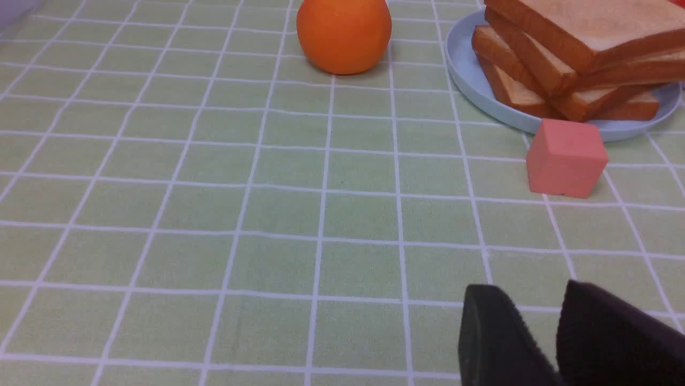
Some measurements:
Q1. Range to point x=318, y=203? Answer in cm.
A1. about 30.0cm

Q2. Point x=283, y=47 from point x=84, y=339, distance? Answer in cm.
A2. about 28.4cm

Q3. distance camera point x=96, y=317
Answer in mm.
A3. about 240mm

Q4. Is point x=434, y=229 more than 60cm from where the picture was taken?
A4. nope

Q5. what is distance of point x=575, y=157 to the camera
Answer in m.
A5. about 0.293m

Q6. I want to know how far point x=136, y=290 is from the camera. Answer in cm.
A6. about 25.1cm

